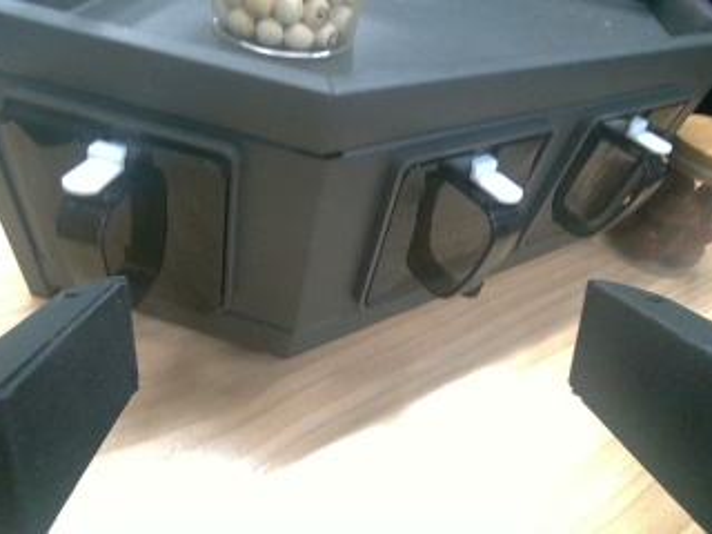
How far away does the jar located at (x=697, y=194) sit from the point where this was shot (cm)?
approx. 26.3 centimeters
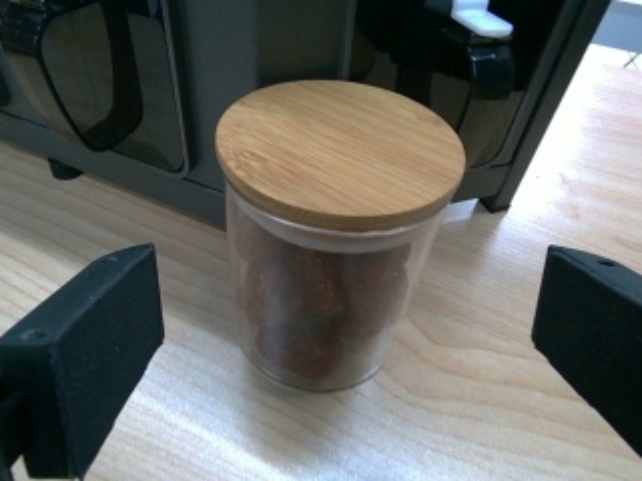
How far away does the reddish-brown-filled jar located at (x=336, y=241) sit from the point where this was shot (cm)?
approx. 8.4 centimeters
